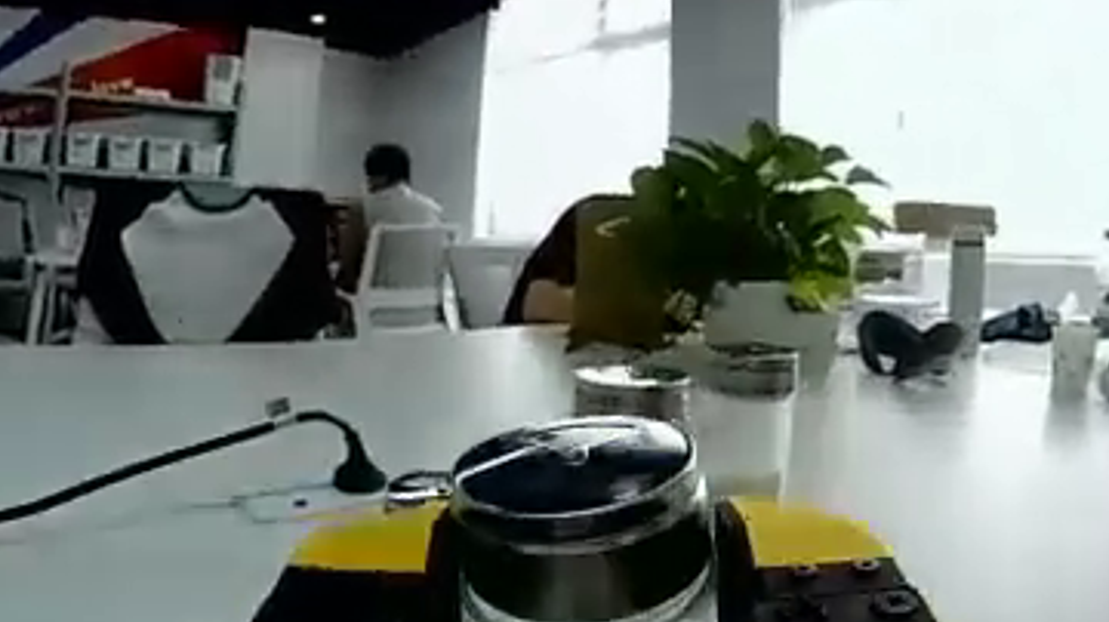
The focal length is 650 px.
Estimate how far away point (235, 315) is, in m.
0.925
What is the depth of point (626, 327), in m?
1.047
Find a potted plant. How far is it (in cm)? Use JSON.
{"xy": [747, 238], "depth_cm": 91.3}
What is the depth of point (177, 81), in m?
4.085
